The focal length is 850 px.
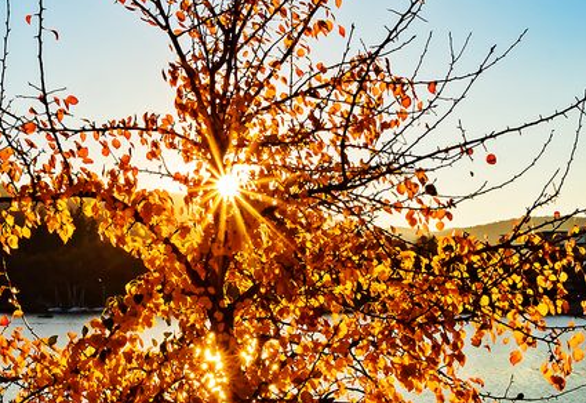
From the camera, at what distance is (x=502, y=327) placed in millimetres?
7934

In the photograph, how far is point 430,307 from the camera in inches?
307

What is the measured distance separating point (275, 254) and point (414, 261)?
51.1 inches

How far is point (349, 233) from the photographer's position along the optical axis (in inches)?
319

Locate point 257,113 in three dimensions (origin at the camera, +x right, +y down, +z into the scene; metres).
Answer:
(-0.35, -0.83, 8.23)

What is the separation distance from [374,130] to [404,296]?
161 centimetres

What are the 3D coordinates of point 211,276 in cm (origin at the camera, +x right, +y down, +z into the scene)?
(-78, 72, 811)

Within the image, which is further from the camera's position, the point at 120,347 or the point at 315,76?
the point at 315,76

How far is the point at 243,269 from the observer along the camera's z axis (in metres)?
8.66

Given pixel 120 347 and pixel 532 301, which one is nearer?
pixel 120 347

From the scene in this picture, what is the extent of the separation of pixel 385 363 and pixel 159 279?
2.20 meters

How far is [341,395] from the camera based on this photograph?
28.8 feet

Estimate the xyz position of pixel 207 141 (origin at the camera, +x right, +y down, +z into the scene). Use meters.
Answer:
(-0.82, -0.57, 8.19)

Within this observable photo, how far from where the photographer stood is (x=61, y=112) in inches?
292

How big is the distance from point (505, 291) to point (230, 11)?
12.1ft

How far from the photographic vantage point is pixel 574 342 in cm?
736

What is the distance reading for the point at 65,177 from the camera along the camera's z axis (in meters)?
7.32

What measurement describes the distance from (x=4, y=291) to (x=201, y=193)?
224 cm

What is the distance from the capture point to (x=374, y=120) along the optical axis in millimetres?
8264

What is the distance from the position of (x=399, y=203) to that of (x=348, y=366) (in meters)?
1.59
